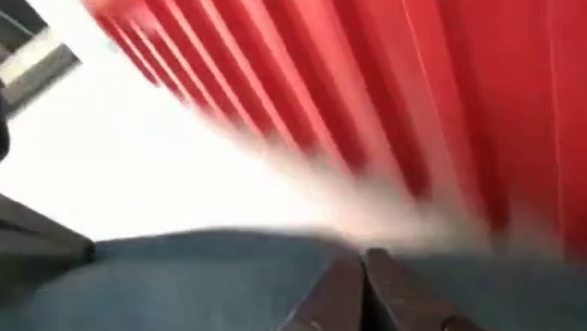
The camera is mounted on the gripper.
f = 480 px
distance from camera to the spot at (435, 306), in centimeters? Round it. 7 centimeters
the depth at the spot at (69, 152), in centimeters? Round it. 40 centimeters
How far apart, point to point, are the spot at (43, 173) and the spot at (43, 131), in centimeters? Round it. 7 centimeters
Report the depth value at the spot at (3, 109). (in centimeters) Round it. 25 centimeters
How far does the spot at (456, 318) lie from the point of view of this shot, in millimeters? 70 millimeters
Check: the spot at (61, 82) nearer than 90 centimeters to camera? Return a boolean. true
